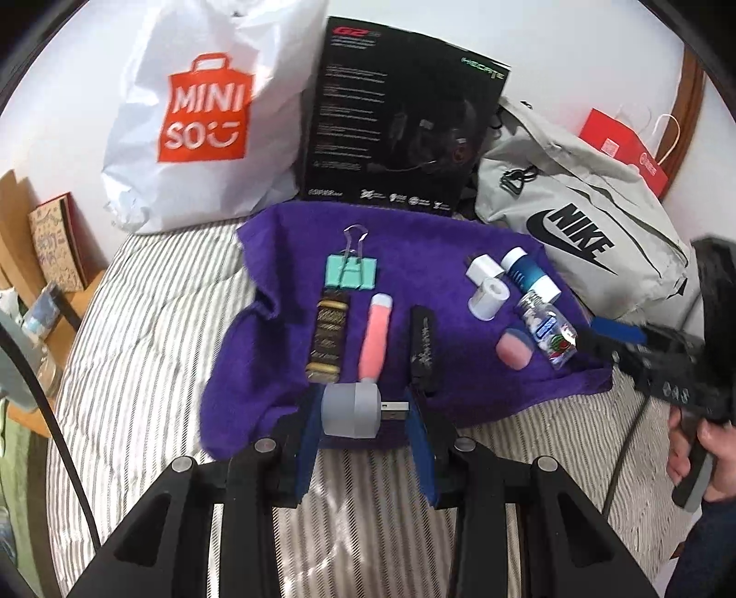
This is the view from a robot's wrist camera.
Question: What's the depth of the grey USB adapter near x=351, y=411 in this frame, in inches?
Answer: I'd estimate 4.1 in.

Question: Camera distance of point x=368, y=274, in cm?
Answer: It's roughly 24.4 cm from the lens.

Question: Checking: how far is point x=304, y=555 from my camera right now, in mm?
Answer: 121 mm or so.

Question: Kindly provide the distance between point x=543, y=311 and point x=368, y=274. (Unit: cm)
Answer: Roughly 17.6 cm in a straight line.

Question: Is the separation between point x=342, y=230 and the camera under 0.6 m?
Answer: yes

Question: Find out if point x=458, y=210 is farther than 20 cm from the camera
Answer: yes

